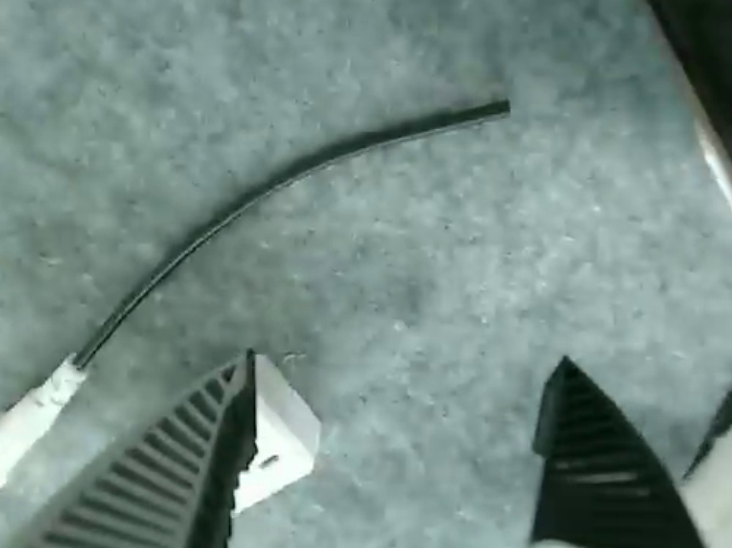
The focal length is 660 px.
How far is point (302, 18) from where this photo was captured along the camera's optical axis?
0.145m

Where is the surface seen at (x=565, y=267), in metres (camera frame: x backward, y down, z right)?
(-0.160, -0.002, 0.047)

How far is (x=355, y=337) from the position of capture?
171 mm

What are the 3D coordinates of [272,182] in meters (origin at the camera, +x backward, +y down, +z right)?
(-0.158, -0.022, -0.023)

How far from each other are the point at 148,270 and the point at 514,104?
3.86 inches

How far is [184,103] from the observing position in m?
0.153

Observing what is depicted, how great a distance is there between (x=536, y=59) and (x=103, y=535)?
0.400 ft

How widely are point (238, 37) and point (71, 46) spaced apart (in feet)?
0.130

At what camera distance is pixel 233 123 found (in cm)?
15.4

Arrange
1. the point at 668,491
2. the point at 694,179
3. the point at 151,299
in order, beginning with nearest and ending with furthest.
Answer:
the point at 668,491, the point at 694,179, the point at 151,299

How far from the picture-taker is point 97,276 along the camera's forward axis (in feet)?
0.560

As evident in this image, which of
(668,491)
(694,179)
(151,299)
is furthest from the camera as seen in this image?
(151,299)

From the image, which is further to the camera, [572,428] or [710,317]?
[710,317]

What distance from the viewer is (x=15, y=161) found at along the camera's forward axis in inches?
6.35

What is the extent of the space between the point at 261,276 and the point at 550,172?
0.074 m

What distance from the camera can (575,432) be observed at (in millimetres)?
107

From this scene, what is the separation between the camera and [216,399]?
11.6 cm

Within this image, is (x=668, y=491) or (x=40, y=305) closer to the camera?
(x=668, y=491)

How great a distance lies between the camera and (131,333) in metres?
0.176

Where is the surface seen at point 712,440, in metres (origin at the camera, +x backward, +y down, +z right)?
(-0.169, 0.041, 0.086)

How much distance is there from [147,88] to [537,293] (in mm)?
105
